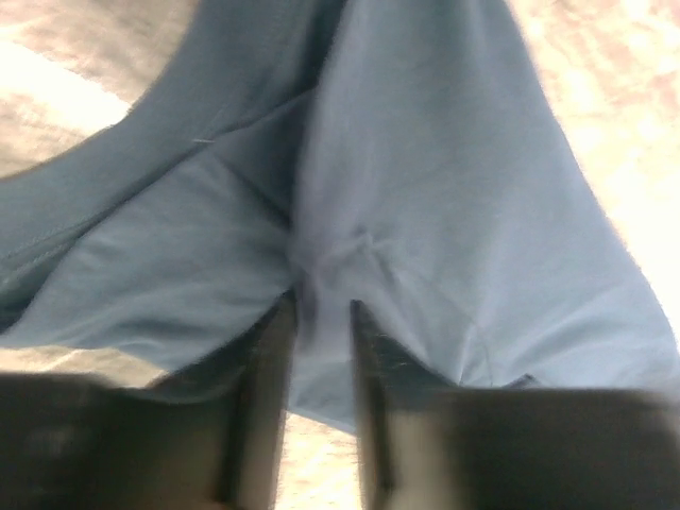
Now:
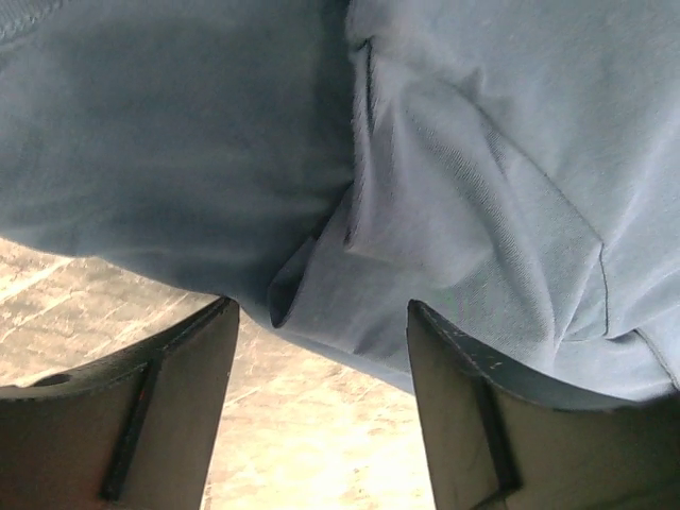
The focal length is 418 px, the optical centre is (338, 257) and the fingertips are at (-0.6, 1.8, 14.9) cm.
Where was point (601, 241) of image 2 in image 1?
[473, 322]
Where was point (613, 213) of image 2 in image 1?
[476, 304]
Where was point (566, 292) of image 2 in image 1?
[455, 356]
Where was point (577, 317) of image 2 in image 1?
[469, 372]
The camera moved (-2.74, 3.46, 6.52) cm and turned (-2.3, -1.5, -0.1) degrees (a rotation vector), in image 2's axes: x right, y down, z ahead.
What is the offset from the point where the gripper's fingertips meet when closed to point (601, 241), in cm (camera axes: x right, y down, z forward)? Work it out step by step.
Match in image 1: (473, 322)
Lens distortion: small
Corrected for the turn = (473, 322) rotated by (2.3, 1.5, 0.1) degrees = (484, 306)
Disparity in x = 484 − 601 = -117 px
Pixels from centre = 484 − 338 = 146 px
Depth = (focal length × move right − pixels from centre × move ahead) ÷ disparity = (418 × (-2.74) − 146 × 6.52) ÷ (-117) = (-1145.32 − 951.92) ÷ (-117) = -2097.24 ÷ (-117) = 17.9 cm
Right of the camera = (x − centre x) × depth ÷ focal length = (601 − 338) × 17.9 ÷ 418 = 11.3 cm
Down from the camera = (y − centre y) × depth ÷ focal length = (241 − 257) × 17.9 ÷ 418 = -0.7 cm
From the fingertips = (right, down, depth) − fingertips = (11.3, -0.7, 17.9) − (-0.6, 1.8, 14.9) = (11.9, -2.5, 3.0) cm
Between the fingers? no
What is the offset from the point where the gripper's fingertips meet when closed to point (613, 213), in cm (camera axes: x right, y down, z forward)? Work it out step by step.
Match in image 1: (476, 304)
Lens distortion: small
Corrected for the turn = (476, 304) rotated by (2.3, 1.5, 0.1) degrees = (488, 288)
Disparity in x = 488 − 613 = -125 px
Pixels from centre = 488 − 338 = 150 px
Depth = (focal length × move right − pixels from centre × move ahead) ÷ disparity = (418 × (-2.74) − 150 × 6.52) ÷ (-125) = (-1145.32 − 978) ÷ (-125) = -2123.32 ÷ (-125) = 17.0 cm
Right of the camera ≈ 11.4 cm
Down from the camera ≈ -1.8 cm
From the fingertips = (right, down, depth) − fingertips = (11.4, -1.8, 17.0) − (-0.6, 1.8, 14.9) = (12.0, -3.6, 2.1) cm
Between the fingers? no
